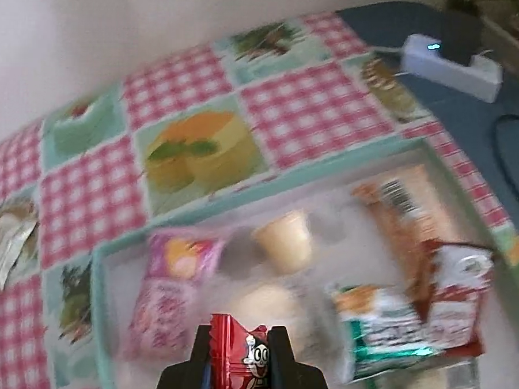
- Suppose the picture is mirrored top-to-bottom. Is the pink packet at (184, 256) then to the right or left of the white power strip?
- Left.
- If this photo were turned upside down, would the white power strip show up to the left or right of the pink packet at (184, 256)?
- Left.
